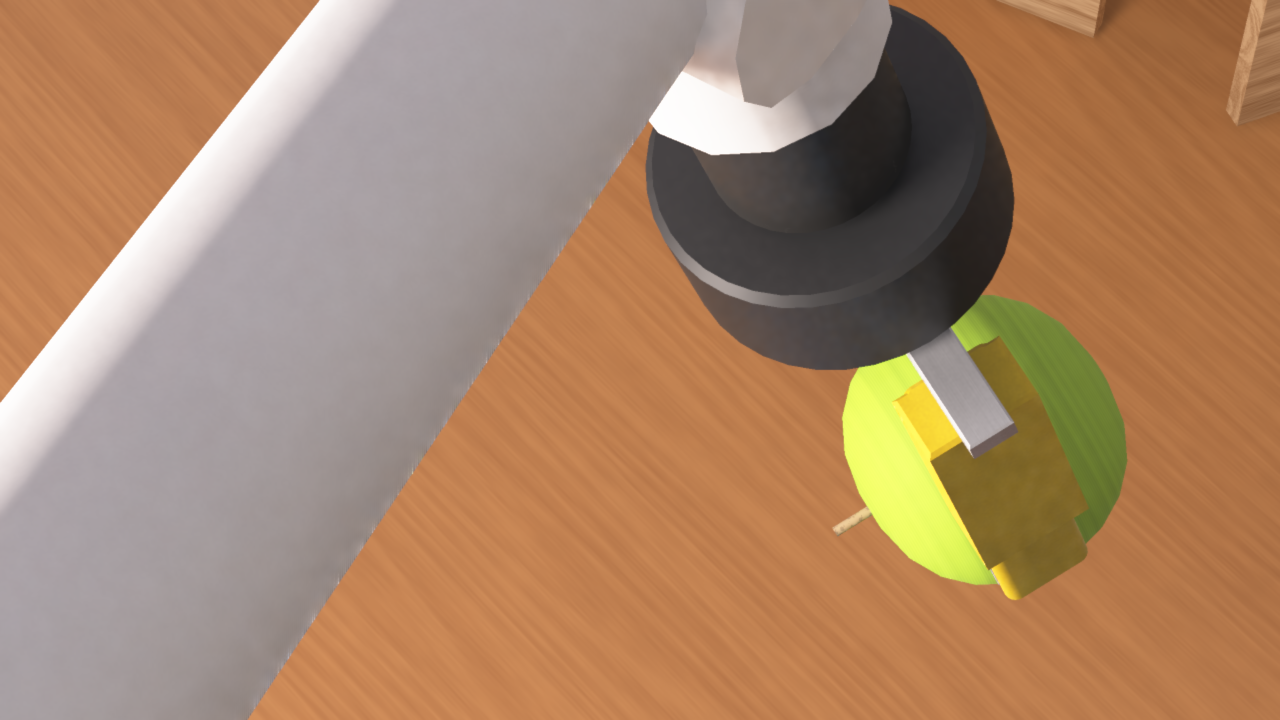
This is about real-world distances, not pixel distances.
Measured point to point, point 1137,302 and point 142,237 are 1580 mm apart.
The range from the camera to point 1137,302 is 2039 mm.
Point 142,237 has a depth from the camera of 503 mm.
In camera coordinates, point 772,183 has a depth of 669 mm.
The camera sees point 1047,657 at a depth of 1902 mm.
The photo places point 137,292 at a depth of 487 mm.
Point 638,441 lies at roughly 1982 mm from the camera.
Point 967,474 appears at a camera distance of 722 mm.
